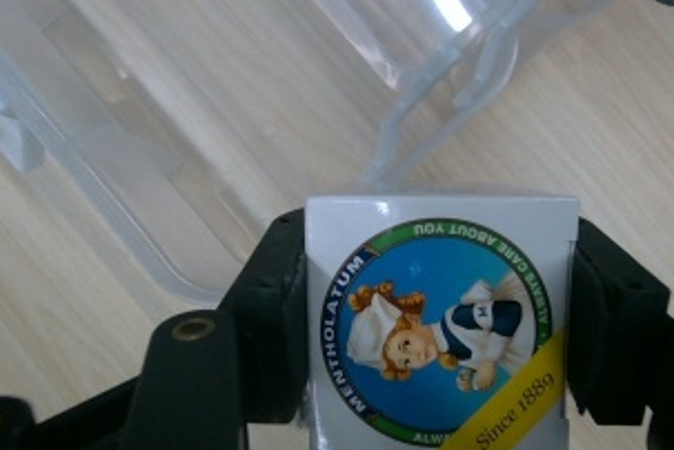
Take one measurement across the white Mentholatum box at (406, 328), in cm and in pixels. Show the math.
Real size ≈ 4.4 cm
Endpoints: (310, 328), (563, 328)
Size in the image = 563 - 310 = 253 px
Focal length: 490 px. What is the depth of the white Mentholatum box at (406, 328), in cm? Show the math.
Depth = focal length · real size / size in the image = 490 · 4.4 / 253 = 8.5 cm
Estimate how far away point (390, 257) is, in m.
0.082
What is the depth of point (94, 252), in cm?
29.3
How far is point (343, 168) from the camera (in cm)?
30.3
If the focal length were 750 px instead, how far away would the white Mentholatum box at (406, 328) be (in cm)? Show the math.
Depth = focal length · real size / size in the image = 750 · 4.4 / 253 = 13.0 cm
